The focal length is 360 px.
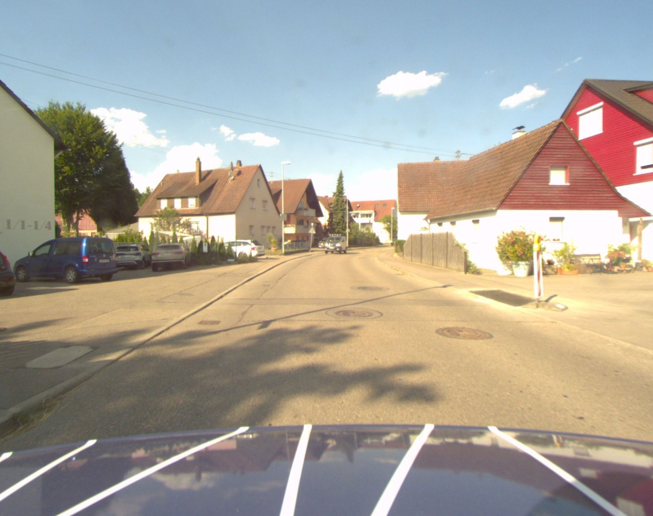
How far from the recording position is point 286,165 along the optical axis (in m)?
31.1

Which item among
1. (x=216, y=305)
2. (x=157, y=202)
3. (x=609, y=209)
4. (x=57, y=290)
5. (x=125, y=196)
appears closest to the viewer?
(x=216, y=305)

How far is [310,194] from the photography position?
196ft

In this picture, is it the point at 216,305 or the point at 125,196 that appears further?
the point at 125,196

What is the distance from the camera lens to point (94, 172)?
4370 centimetres

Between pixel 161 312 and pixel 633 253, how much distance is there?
64.6 feet

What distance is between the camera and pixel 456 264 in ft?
55.3

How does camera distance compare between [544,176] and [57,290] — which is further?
[544,176]

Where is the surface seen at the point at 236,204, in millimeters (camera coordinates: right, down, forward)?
(-9098, -5293, 35072)

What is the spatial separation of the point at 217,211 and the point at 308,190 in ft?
85.1

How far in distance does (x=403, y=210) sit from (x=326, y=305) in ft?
93.8

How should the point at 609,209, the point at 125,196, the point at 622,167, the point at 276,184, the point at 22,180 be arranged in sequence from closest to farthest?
the point at 22,180, the point at 609,209, the point at 622,167, the point at 125,196, the point at 276,184

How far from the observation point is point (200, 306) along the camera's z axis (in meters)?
8.89

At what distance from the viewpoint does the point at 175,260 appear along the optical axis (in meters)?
19.3

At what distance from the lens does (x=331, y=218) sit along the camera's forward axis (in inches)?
2416

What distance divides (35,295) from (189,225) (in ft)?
79.0

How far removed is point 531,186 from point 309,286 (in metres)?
11.6

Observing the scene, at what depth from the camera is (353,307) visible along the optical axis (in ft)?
31.2

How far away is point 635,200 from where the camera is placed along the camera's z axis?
18812 millimetres

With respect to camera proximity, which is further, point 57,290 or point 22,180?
point 22,180

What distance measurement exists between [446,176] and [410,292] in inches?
1167

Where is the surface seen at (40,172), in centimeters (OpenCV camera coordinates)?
(-1317, -394, 1569)

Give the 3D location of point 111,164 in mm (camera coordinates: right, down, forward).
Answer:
(-25500, -11024, 40691)
